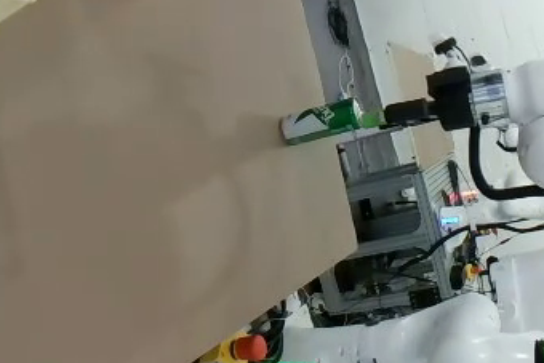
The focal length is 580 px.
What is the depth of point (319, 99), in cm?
112.5
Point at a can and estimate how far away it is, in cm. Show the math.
Pixel: (332, 119)
Endpoints: (282, 133), (362, 111)
Size in the image = sqrt((362 - 282)^2 + (133 - 111)^2) = 83 px
Actual size: about 13.9 cm
Depth = focal length * actual size / size in the image = 580 * 13.9 / 83 = 97.1 cm
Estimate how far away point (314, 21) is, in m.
3.900
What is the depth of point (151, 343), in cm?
54.7
